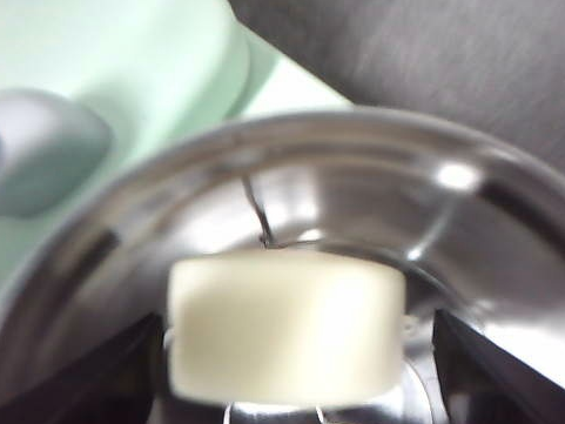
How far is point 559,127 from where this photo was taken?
24.9 cm

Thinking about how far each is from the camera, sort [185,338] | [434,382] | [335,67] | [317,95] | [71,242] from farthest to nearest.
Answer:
[335,67]
[317,95]
[434,382]
[185,338]
[71,242]

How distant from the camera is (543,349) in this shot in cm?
12.8

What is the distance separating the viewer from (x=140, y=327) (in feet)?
0.371

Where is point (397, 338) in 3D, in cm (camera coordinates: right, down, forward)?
(2.8, 3.1, 12.7)

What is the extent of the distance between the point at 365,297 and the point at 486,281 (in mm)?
33

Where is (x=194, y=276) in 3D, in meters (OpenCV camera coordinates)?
(-0.021, 0.015, 0.126)

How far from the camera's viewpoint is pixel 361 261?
0.411ft

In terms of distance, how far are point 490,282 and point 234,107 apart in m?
0.111

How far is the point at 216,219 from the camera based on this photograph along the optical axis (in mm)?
126

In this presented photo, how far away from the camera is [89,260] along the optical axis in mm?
114

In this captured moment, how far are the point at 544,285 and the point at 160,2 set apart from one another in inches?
5.44

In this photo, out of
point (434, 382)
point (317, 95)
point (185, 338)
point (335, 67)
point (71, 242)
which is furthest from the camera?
point (335, 67)

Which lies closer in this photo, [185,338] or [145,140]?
[185,338]

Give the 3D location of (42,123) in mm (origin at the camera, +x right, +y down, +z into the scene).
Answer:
(-61, -22, 137)

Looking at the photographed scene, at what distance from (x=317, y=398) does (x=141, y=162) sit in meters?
0.064

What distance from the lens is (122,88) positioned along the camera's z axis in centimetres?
16.8

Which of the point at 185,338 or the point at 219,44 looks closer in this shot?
the point at 185,338

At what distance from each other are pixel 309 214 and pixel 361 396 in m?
0.044

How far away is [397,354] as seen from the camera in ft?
0.418

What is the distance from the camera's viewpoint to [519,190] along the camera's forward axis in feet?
0.348

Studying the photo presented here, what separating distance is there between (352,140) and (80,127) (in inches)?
3.19

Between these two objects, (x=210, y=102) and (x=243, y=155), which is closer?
(x=243, y=155)
